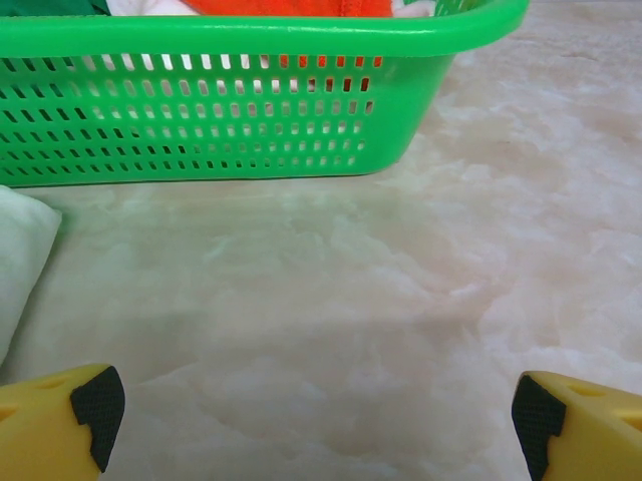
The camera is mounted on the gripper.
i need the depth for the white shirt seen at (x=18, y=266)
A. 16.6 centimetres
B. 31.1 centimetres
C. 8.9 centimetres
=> A. 16.6 centimetres
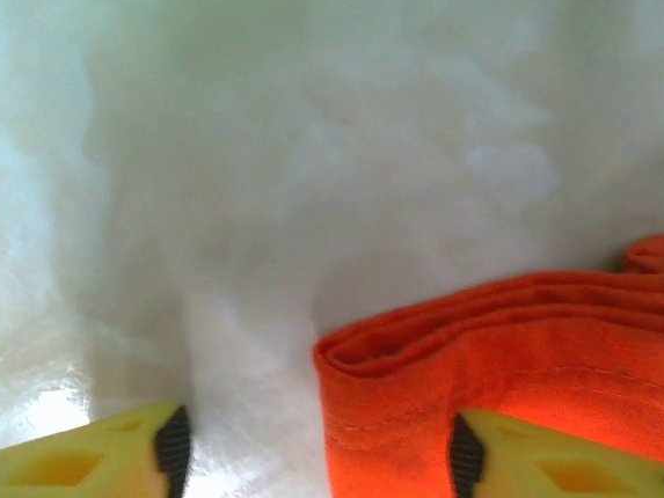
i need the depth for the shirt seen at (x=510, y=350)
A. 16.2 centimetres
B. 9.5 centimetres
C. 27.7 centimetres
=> B. 9.5 centimetres
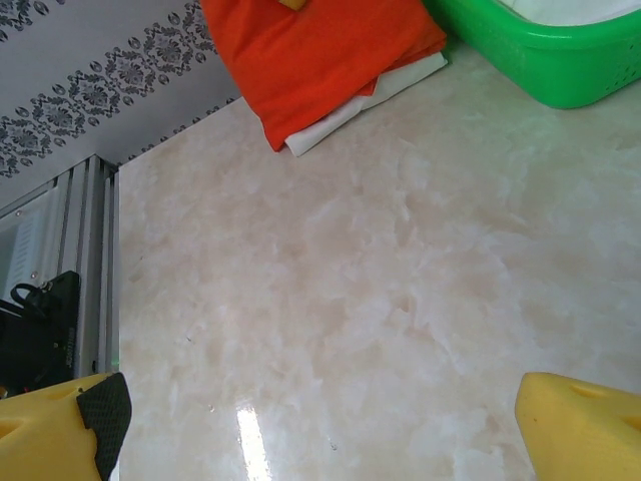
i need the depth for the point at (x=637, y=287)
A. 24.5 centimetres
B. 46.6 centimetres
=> A. 24.5 centimetres
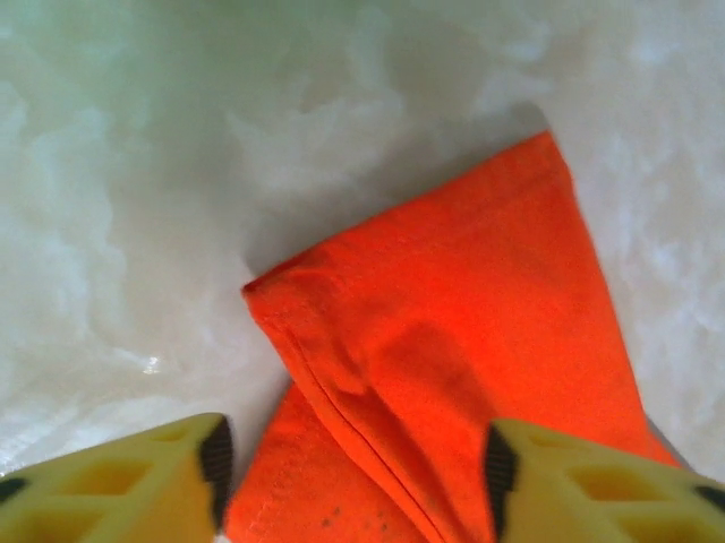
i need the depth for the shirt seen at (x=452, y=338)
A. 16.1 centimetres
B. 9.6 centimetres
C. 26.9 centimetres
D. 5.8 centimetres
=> A. 16.1 centimetres
